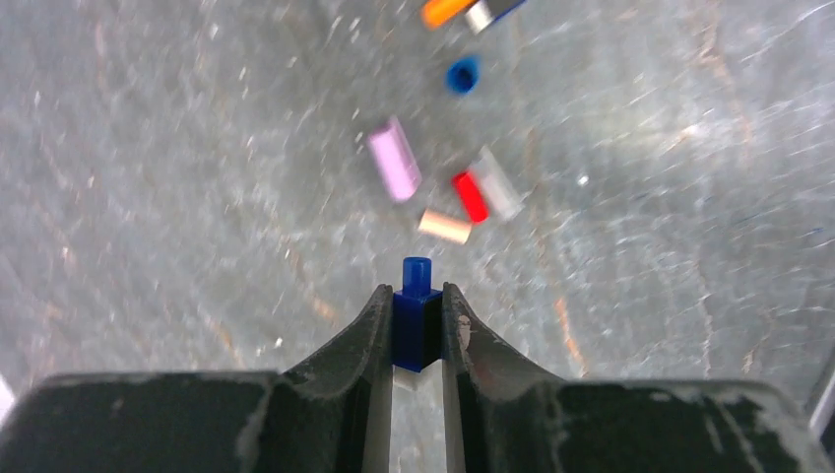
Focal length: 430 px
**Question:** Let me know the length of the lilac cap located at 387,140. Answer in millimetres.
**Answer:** 41 millimetres

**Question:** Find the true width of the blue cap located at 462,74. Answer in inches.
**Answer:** 0.6 inches

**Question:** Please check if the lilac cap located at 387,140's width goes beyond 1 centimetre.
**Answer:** yes

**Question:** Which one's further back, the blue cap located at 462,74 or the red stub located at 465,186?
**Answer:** the red stub

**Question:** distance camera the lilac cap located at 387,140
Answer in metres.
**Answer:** 0.231 metres

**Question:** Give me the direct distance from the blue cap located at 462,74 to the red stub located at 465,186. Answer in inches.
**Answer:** 2.6 inches

